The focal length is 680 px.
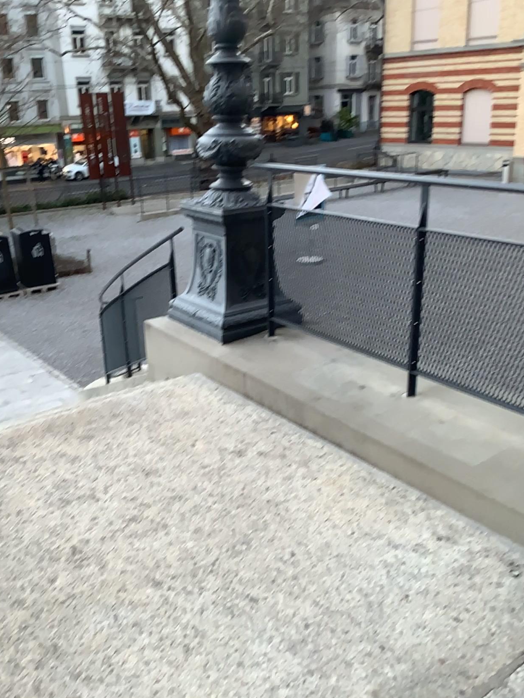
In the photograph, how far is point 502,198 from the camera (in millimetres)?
2651

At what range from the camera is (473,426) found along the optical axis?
2880 millimetres

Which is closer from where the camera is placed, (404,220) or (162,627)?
(162,627)

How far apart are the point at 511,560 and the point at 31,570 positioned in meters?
1.64

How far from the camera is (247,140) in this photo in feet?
12.7

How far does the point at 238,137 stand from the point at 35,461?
6.94 ft

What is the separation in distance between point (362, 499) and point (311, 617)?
2.24 ft

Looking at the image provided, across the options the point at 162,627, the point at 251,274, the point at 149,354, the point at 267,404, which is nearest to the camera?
the point at 162,627

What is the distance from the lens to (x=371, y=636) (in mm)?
2000

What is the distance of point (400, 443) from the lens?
9.26 feet

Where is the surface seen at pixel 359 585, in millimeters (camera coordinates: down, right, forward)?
(768, 315, 2202)

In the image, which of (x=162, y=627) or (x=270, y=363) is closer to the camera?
(x=162, y=627)

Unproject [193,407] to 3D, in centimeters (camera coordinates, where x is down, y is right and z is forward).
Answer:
(31, -35, 351)

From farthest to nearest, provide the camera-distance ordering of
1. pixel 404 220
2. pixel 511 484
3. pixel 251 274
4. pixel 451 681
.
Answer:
pixel 251 274, pixel 404 220, pixel 511 484, pixel 451 681

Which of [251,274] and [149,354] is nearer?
[251,274]

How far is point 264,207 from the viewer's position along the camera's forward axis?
3.98 m

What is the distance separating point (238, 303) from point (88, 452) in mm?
1411

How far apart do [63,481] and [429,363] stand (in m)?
1.71

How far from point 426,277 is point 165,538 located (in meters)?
1.57

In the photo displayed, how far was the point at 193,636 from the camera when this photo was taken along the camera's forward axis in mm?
2015

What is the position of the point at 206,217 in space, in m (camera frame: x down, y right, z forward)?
(-0.79, -0.33, 4.05)

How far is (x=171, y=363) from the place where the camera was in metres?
4.27

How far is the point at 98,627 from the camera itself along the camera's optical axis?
6.77 ft
